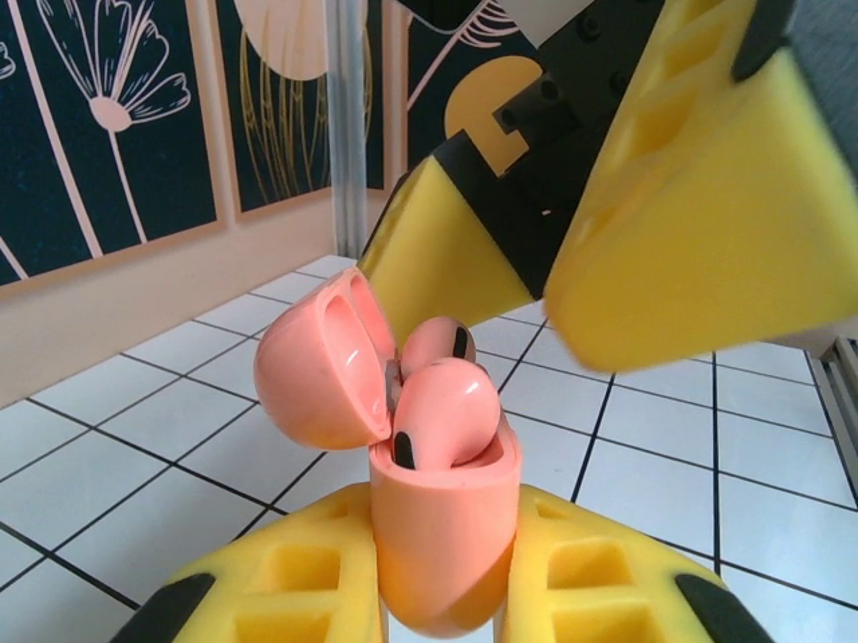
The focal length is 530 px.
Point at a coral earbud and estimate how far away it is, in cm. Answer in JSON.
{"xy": [448, 409], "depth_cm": 7.0}
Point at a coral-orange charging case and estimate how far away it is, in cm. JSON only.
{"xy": [443, 523], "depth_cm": 6.5}
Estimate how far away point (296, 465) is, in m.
0.43
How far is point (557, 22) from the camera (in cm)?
13.1
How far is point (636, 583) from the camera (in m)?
0.06
